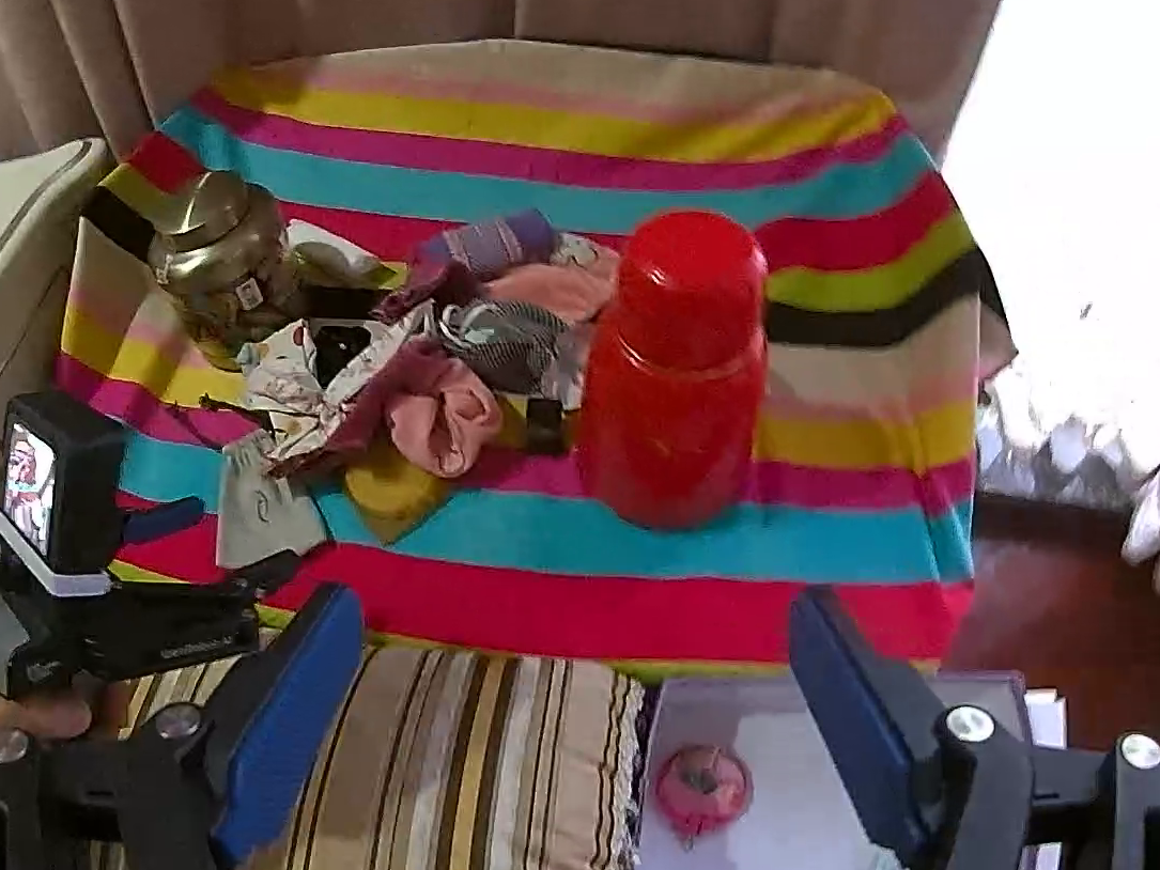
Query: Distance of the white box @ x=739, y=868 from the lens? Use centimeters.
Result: About 43 cm
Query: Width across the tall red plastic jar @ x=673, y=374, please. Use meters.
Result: About 0.11 m
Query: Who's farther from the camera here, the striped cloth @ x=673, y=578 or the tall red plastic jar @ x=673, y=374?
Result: The striped cloth
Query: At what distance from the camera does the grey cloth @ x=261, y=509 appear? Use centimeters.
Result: About 51 cm
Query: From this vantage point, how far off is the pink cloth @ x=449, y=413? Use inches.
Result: About 20 in
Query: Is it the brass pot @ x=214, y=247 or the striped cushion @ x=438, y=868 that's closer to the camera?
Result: The striped cushion
